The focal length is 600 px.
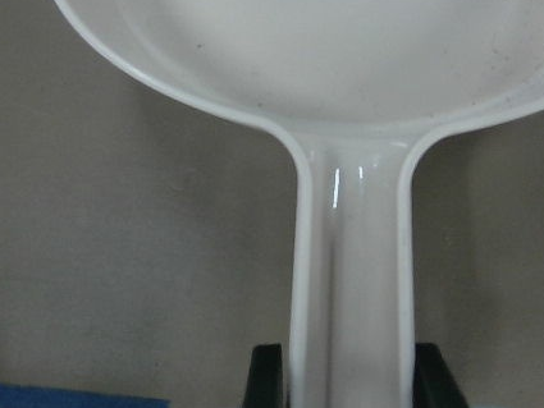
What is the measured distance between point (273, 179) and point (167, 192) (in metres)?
0.041

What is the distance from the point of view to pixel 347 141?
0.546 ft

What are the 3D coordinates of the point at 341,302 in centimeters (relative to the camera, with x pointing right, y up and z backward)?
(1.8, -2.5, -15.5)

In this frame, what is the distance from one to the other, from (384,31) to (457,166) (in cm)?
5.9

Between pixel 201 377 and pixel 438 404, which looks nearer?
pixel 438 404

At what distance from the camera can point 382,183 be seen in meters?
0.159

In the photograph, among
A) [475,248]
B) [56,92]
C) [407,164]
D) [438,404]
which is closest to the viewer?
[438,404]

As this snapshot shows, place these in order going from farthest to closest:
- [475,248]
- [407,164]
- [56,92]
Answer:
[56,92], [475,248], [407,164]

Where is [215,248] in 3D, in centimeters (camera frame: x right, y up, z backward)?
(-2.1, -1.7, -22.5)

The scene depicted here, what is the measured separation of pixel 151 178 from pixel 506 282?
0.137 meters

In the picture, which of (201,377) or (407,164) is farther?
(201,377)

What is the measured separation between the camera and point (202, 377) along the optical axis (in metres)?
0.222

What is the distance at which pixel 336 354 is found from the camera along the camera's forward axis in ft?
0.498

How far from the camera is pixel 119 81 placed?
0.770 ft

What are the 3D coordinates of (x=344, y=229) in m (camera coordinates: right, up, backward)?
(0.019, -0.007, -0.159)

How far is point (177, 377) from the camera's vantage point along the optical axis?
22.3cm

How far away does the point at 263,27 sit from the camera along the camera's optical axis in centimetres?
22.7

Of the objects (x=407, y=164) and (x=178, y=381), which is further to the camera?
(x=178, y=381)

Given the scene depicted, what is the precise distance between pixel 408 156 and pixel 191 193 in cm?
9.8

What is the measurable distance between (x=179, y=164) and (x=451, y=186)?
4.04 inches

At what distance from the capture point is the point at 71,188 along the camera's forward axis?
0.233 metres

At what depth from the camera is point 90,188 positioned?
23.2 cm

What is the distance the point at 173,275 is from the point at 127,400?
47mm
